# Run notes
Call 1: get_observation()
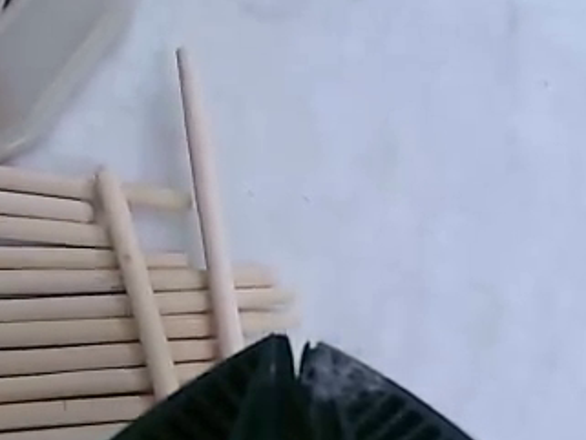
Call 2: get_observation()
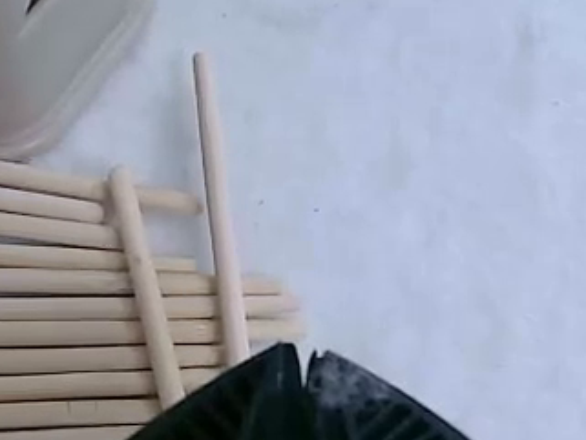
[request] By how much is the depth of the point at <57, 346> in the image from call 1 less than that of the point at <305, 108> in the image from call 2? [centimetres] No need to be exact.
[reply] 4
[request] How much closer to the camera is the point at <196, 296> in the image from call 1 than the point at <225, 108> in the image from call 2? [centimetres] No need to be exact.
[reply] 3
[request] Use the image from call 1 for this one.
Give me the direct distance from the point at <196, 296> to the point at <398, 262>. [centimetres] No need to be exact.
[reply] 5
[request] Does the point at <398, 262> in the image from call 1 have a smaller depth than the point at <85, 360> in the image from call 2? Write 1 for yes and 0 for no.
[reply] 0
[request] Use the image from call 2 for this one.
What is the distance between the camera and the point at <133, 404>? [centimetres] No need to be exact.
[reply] 19
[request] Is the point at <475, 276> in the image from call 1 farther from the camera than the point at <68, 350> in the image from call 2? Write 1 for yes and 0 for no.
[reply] 1
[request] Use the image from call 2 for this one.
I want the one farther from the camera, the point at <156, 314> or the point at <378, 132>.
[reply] point at <378, 132>
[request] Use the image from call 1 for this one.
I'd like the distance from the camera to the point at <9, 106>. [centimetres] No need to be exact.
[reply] 19
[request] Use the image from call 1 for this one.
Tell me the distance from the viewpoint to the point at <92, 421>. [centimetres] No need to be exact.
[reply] 18
